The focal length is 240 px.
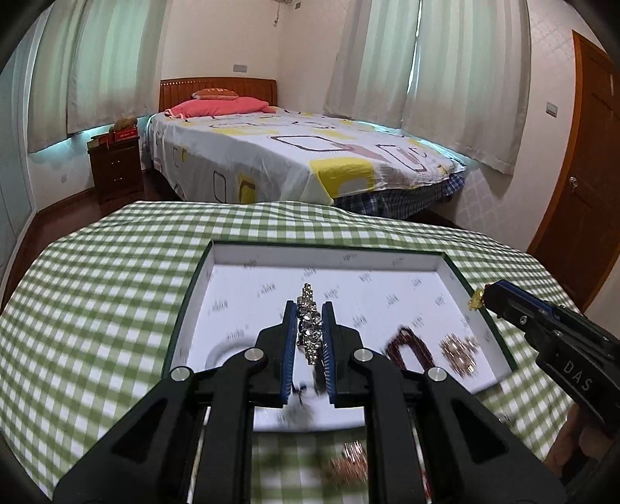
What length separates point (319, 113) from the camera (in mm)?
2048

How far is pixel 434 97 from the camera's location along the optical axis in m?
1.220

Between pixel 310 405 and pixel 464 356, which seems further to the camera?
pixel 464 356

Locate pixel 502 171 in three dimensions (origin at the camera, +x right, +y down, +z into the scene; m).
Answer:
(1.232, -0.507, 1.089)

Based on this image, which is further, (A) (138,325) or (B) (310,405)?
(A) (138,325)

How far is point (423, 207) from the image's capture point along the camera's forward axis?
1.086 metres

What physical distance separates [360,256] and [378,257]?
0.025 m

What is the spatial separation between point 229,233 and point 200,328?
0.174 m

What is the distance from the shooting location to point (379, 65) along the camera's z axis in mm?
1382

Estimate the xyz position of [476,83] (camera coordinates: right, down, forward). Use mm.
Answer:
(1075, -1075, 953)

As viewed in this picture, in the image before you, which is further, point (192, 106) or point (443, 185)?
point (192, 106)

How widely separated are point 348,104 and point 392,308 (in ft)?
6.448

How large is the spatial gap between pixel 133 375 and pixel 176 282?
12.9cm

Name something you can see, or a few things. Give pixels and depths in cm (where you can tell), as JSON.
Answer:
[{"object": "green tray", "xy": [486, 319], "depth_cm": 21.7}, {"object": "rhinestone hair clip", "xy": [309, 324], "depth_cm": 12.2}, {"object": "dark red bead bracelet", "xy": [407, 347]}]

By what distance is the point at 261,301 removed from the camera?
25.0cm

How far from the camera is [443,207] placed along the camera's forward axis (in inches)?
61.34

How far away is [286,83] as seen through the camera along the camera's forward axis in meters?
2.194

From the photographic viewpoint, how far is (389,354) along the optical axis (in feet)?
0.678
